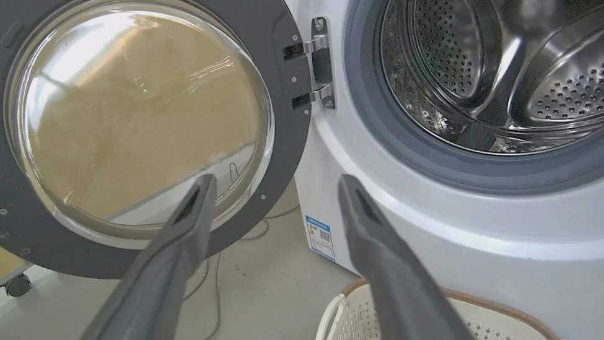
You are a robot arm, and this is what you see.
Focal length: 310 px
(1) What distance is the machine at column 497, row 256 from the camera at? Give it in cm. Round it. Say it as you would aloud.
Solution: forty-two centimetres
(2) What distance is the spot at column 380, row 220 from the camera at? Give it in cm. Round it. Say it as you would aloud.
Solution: nine centimetres
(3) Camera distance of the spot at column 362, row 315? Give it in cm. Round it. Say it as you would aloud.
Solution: fifty-four centimetres
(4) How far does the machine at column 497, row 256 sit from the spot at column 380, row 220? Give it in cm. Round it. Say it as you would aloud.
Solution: forty-two centimetres
